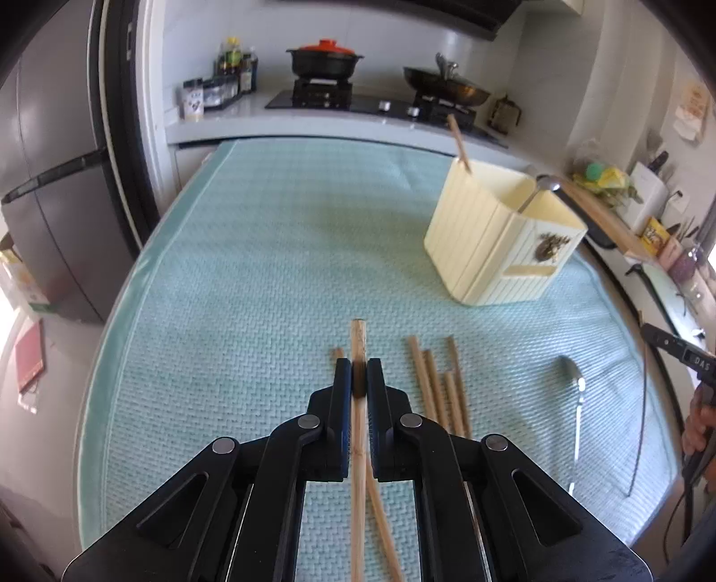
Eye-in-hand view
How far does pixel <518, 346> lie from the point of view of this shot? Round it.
approx. 27 centimetres
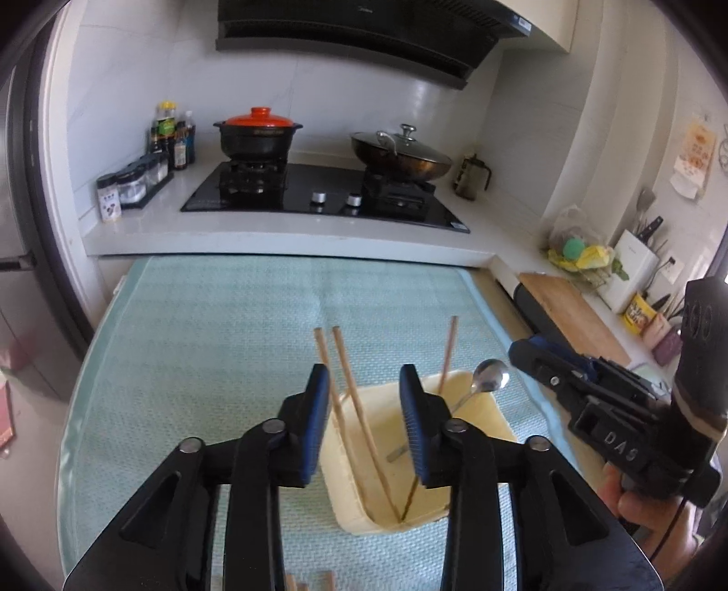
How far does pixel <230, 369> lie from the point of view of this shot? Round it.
approx. 35 centimetres
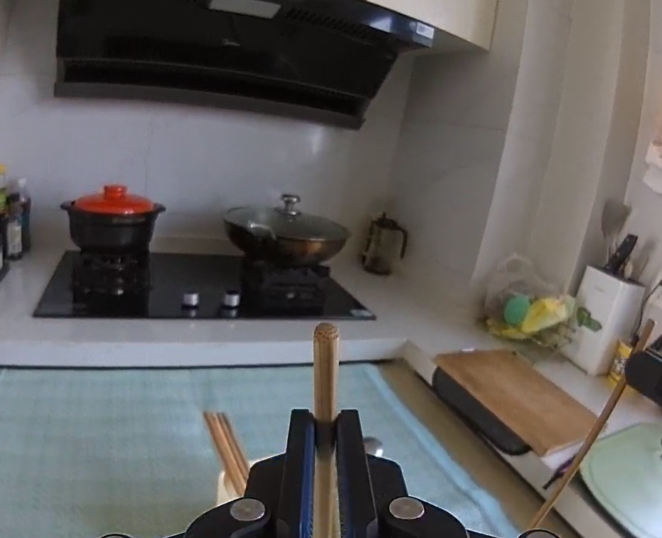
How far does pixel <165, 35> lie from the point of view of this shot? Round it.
approx. 89 centimetres
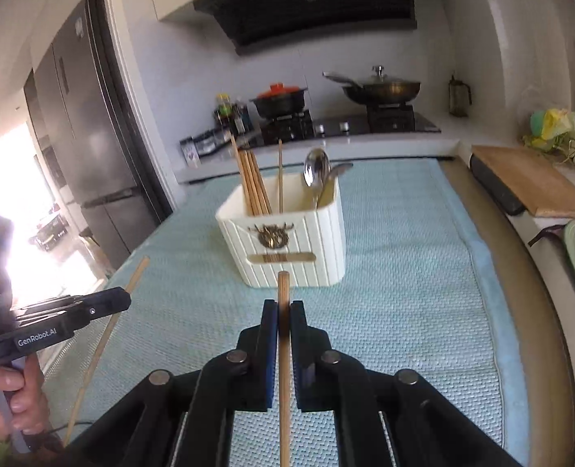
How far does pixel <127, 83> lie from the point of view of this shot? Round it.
approx. 66 centimetres
